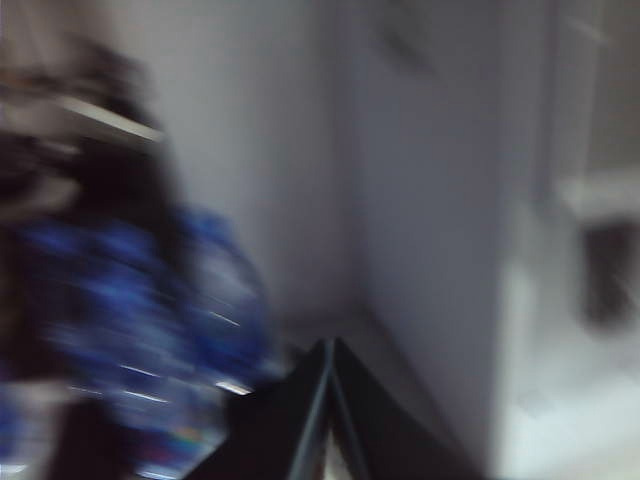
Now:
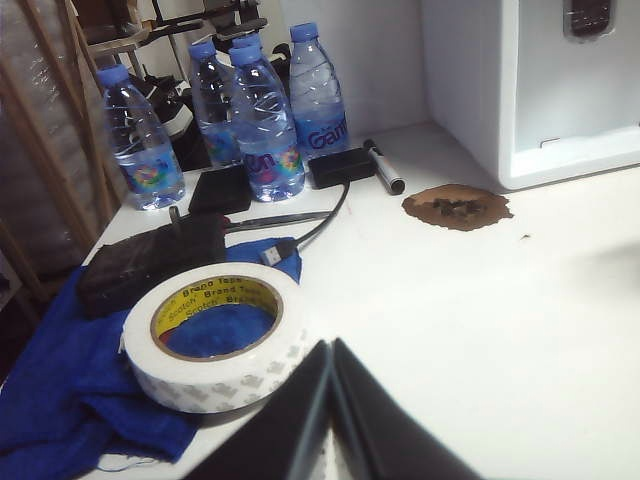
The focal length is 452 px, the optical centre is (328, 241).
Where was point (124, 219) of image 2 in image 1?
out of view
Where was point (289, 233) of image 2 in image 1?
out of view
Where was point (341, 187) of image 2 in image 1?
hidden
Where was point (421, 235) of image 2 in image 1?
out of view
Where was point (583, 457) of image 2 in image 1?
out of view
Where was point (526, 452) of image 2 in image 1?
out of view
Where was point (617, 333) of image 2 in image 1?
out of view
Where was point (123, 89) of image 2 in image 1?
out of view
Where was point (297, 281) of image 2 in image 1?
out of view
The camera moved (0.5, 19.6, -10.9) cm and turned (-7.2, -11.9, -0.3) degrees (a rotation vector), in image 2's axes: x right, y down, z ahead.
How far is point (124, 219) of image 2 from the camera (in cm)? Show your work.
Match in image 1: out of view, so can't triangulate
Depth ~ 57.1 cm
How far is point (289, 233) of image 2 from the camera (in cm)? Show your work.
Match in image 1: out of view, so can't triangulate
Depth ~ 47.3 cm
